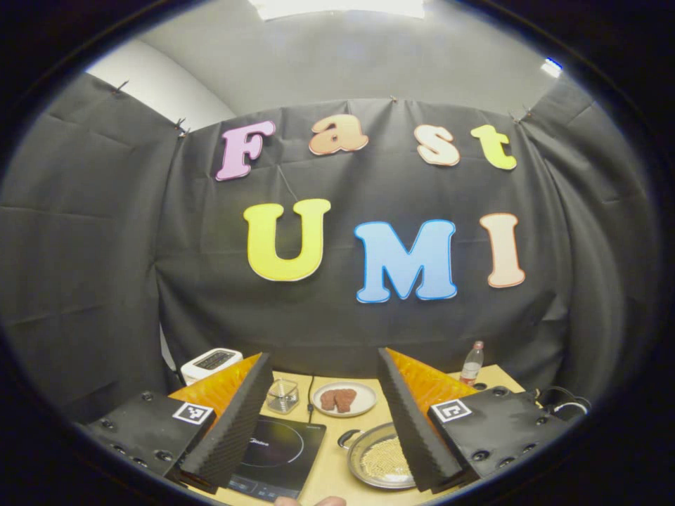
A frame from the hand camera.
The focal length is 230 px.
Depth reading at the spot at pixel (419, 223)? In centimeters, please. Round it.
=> 78 cm.
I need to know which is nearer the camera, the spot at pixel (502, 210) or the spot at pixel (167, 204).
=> The spot at pixel (502, 210).
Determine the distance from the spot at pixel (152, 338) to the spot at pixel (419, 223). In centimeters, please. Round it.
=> 128 cm.
